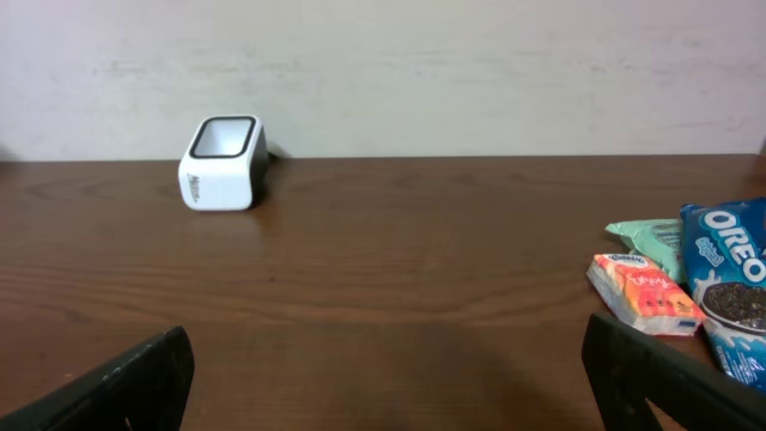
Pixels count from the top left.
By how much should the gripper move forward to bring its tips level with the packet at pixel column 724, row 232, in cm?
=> 22.6 cm
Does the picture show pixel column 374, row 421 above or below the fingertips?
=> below
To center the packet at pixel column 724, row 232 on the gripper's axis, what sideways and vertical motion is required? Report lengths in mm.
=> right 297 mm and down 82 mm
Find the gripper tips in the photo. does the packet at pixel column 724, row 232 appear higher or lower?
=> higher
